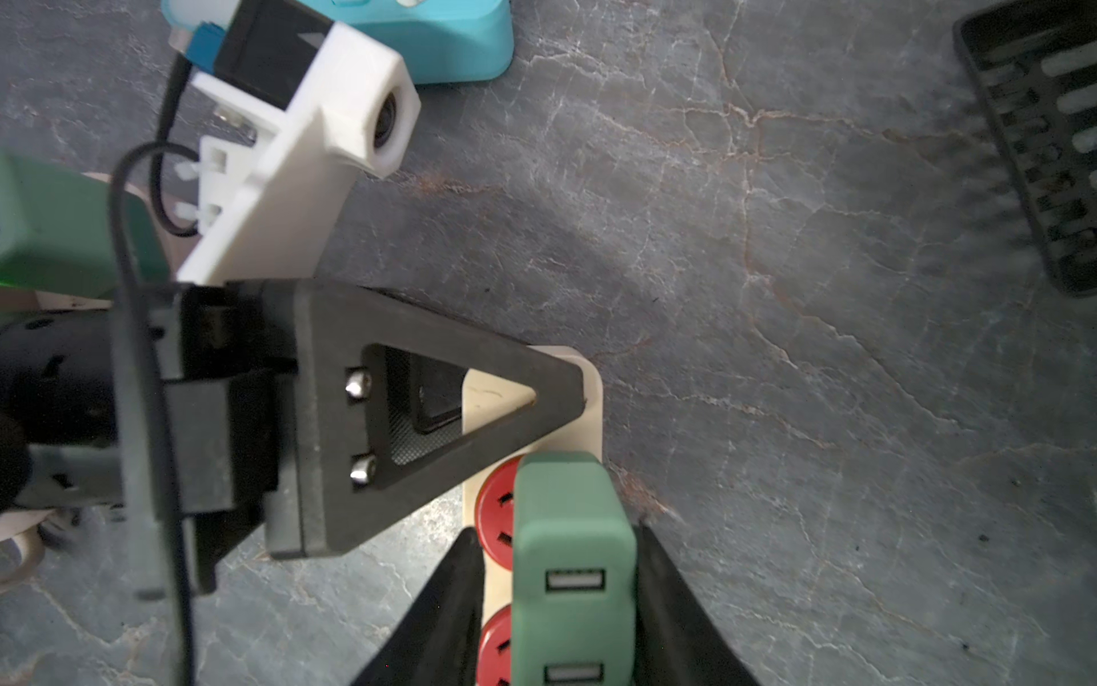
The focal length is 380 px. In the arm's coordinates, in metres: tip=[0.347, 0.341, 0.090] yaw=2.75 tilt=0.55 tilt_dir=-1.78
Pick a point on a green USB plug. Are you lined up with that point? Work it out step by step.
Green USB plug: pixel (569, 535)
Going straight down, the gripper lands at: (551, 555)
Gap right in the picture: about 0.006 m
Gap up in the picture: about 0.010 m
Picture right, in the arm's axes = (cos(yaw), sin(yaw)) = (cos(2.75), sin(2.75)) = (-0.924, 0.382)
Picture up, in the arm's axes = (-sin(yaw), cos(yaw)) = (-0.382, -0.924)
Move = gap right * picture right + gap up * picture up = 0.006 * (-0.924, 0.382) + 0.010 * (-0.382, -0.924) = (-0.009, -0.007) m
Goal = tip + move = (0.347, 0.341) + (-0.009, -0.007) = (0.338, 0.334) m
Length of the move = sqrt((-0.009)^2 + (-0.007)^2) = 0.011 m
Lined up (within 0.02 m)? 0.011 < 0.02, so yes
